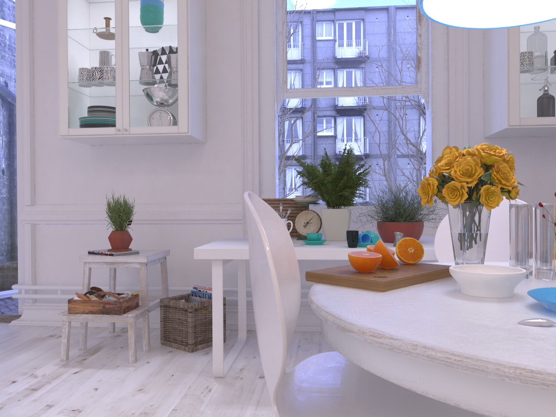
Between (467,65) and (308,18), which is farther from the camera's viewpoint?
(308,18)

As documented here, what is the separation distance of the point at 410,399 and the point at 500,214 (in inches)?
43.6

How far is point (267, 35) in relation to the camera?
323 cm

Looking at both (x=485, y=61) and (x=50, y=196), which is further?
(x=50, y=196)

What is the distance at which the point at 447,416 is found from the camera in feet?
2.80

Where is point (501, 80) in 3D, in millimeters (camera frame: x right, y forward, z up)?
(1272, 2734, 726)

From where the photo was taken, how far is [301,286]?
3.18 m

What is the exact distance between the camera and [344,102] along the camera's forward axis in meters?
6.45

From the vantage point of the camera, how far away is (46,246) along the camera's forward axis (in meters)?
3.36

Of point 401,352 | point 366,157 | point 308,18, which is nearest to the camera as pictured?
point 401,352

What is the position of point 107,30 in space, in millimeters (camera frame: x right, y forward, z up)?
(-1025, 2891, 1068)

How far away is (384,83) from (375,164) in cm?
322

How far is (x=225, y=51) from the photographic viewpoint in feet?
10.6

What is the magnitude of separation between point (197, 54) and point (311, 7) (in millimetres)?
892

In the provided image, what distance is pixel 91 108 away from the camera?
290 cm

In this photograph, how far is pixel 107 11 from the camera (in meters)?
2.89

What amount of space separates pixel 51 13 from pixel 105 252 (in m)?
1.81

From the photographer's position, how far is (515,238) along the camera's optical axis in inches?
46.9

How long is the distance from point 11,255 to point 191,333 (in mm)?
2474

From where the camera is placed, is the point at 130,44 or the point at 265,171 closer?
the point at 130,44

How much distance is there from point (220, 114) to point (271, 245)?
90.7 inches

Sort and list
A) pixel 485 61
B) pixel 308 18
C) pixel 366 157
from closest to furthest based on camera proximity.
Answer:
pixel 485 61
pixel 308 18
pixel 366 157

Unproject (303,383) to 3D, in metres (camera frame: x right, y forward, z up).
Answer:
(0.06, 1.04, -0.38)
